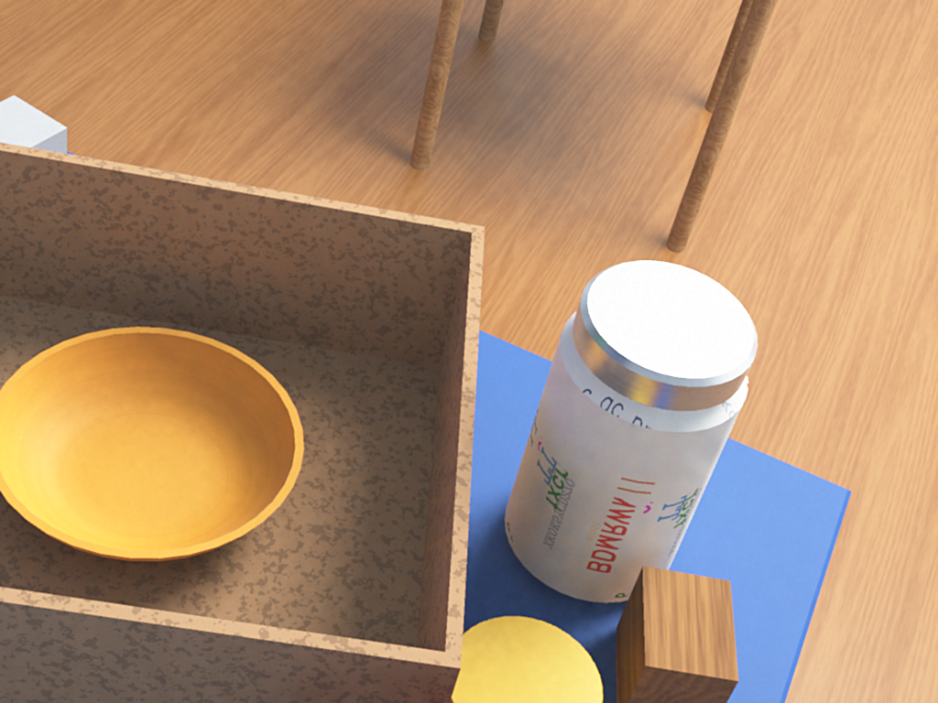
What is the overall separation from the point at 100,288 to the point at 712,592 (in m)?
0.264

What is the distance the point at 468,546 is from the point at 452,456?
6.7 cm

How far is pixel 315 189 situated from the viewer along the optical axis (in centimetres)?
205.8

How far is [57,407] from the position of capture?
547 mm

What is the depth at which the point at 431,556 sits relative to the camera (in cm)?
51.2

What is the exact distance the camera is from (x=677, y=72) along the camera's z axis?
96.61 inches

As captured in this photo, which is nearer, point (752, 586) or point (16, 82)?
point (752, 586)

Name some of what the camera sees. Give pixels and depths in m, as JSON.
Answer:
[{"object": "bowl", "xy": [147, 443], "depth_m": 0.551}]

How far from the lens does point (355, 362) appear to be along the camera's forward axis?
1.993 feet

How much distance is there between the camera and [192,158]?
6.742 ft

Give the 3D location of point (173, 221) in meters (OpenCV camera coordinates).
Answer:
(-0.111, -0.049, 0.568)

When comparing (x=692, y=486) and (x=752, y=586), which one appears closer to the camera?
(x=692, y=486)

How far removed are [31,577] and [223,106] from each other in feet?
5.631

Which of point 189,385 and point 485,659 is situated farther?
point 189,385

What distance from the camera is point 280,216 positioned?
56.4 centimetres

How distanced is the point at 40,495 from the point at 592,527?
0.190 meters

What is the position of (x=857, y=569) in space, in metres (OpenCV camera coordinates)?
(0.449, 0.252, 1.738)

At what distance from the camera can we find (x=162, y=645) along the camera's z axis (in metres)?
0.422
